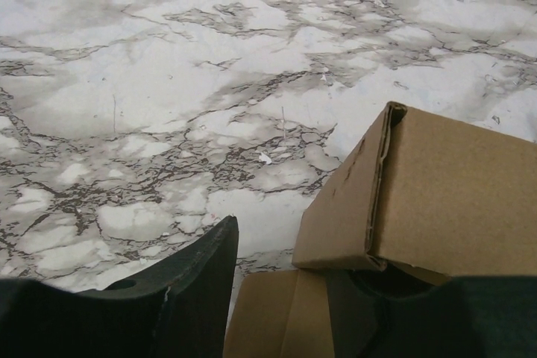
Question: How long is a straight line from the fingertips to the cardboard located at [450, 199], in cm? Number only.
Answer: 9.8

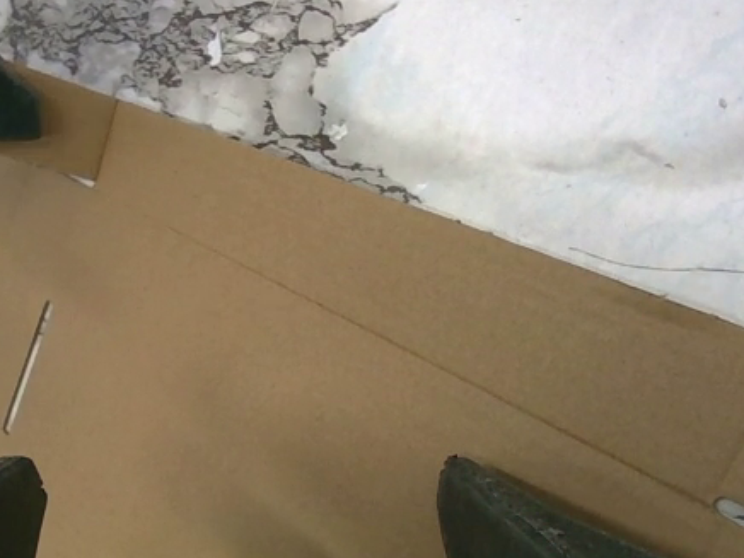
Question: How long is a straight line from the fingertips to the cardboard located at [306, 340], in cm? Number only.
Answer: 4.5

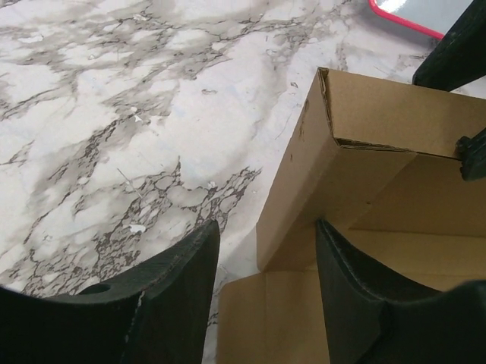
Question: How long is a straight line from the fingertips to the box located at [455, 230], in cm? Number only.
Answer: 13.5

